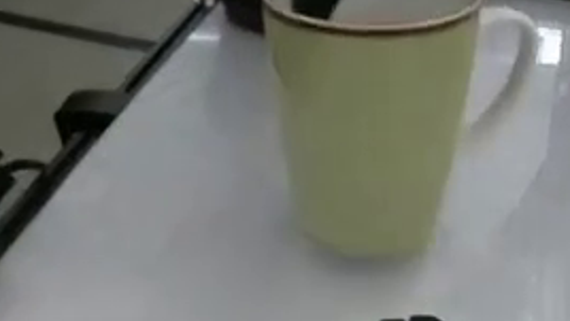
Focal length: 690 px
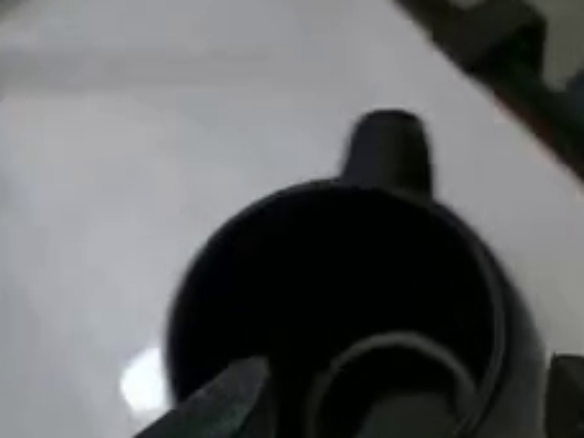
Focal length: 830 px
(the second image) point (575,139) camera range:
0.332 metres
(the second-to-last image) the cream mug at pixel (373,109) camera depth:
0.282 metres
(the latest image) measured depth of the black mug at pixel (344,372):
0.294 metres
